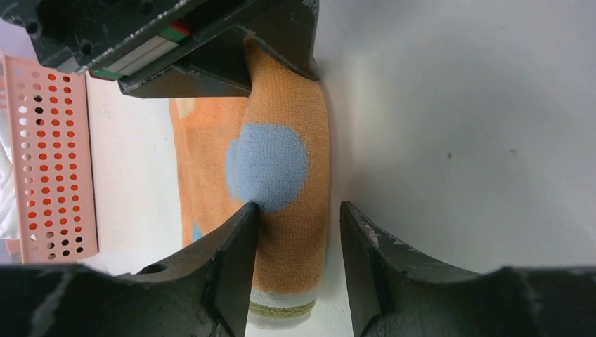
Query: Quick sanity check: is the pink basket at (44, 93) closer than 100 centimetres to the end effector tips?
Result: yes
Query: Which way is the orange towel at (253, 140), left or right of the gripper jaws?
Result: left
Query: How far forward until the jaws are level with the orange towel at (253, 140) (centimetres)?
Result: 1.7
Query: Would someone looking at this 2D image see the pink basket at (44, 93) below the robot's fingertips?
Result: no
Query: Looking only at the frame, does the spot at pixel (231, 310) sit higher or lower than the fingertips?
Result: lower
